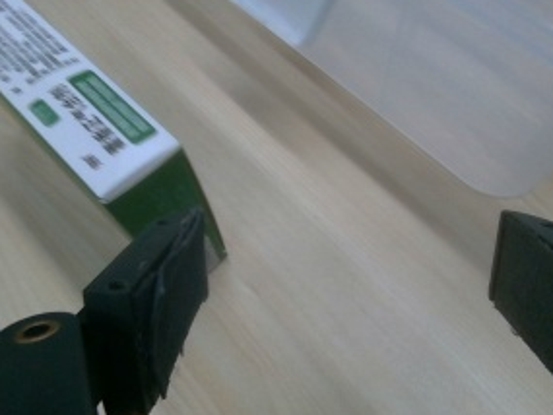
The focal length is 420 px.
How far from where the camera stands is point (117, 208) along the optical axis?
0.404 ft

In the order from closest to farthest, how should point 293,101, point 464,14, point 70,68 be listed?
point 70,68 → point 293,101 → point 464,14

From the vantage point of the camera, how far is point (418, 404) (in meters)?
0.173

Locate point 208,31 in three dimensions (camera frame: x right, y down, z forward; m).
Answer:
(-0.044, -0.115, 0.280)

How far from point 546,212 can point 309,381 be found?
0.153 m

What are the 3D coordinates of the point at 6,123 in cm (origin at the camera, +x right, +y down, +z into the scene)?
(-15.2, -4.8, 25.0)

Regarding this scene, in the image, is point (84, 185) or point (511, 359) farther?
point (511, 359)

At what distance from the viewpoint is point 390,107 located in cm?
24.8

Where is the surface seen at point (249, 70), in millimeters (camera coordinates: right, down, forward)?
(-16, -85, 263)

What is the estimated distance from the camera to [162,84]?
0.260m

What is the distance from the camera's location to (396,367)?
0.590 feet

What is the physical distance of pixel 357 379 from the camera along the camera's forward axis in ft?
0.585

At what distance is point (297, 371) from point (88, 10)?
0.883 ft

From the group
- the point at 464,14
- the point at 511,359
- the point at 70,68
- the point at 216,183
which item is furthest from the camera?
the point at 464,14

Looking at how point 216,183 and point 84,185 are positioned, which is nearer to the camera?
point 84,185

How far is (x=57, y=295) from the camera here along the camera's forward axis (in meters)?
0.198

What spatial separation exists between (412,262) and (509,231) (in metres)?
0.116

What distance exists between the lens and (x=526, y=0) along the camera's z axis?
296mm

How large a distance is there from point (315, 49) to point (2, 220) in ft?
0.660

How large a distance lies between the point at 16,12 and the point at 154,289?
0.133m

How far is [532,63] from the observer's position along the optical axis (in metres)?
0.267

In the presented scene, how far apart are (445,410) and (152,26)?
279mm

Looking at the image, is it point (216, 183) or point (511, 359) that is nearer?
point (511, 359)
